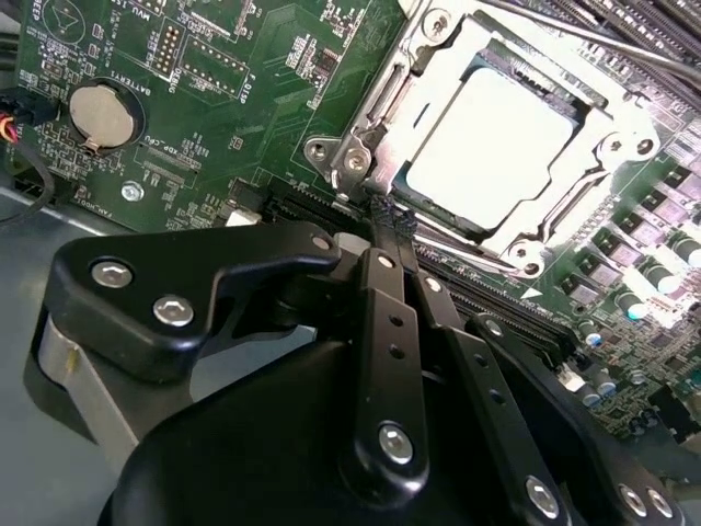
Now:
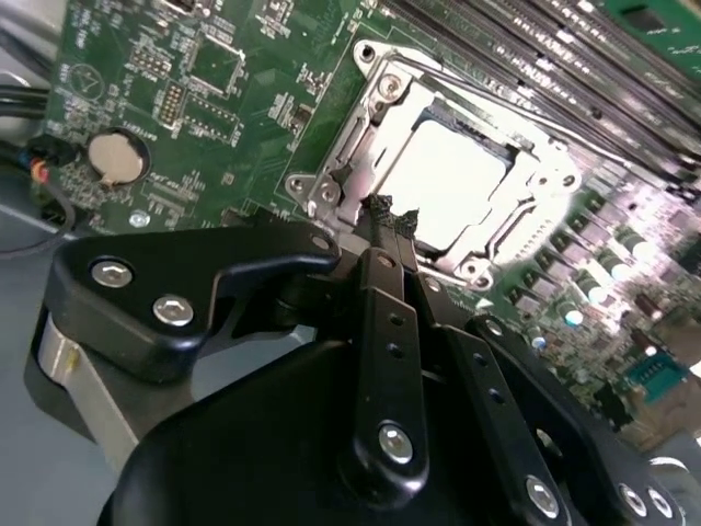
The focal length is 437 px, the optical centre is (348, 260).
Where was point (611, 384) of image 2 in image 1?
[670, 386]
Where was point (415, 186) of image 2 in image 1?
[460, 152]
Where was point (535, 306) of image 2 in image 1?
[591, 297]
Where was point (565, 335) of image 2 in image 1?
[623, 331]
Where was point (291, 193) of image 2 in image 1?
[311, 161]
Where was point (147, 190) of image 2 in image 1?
[141, 156]
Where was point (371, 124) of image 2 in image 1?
[412, 73]
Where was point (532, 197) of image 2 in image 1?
[600, 167]
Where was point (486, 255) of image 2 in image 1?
[539, 237]
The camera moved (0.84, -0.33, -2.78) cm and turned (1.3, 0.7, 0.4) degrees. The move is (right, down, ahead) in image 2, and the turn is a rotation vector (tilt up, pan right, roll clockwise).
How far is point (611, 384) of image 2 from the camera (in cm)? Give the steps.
Match in image 1: (670, 386)
Lens distortion: small
Without the rotation = (670, 386) rotated by (-1.3, -0.7, -0.4) degrees = (665, 393)
Shift in x = 665 - 611 = 54 px
Pixels from centre = 665 - 348 = 317 px
Depth = (focal length · move right - pixels from centre · move ahead) / shift = (437 · 0.84 - 317 · (-2.78)) / 54 = (367.08 - (-881.26)) / 54 = 1248.34 / 54 = 23.1 cm
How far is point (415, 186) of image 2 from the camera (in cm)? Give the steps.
Match in image 1: (460, 152)
Lens distortion: small
Without the rotation = (460, 152) rotated by (-1.3, -0.7, -0.4) degrees = (453, 162)
Shift in x = 453 - 415 = 38 px
Pixels from centre = 453 - 348 = 105 px
Depth = (focal length · move right - pixels from centre · move ahead) / shift = (437 · 0.84 - 105 · (-2.78)) / 38 = (367.08 - (-291.9)) / 38 = 658.98 / 38 = 17.3 cm
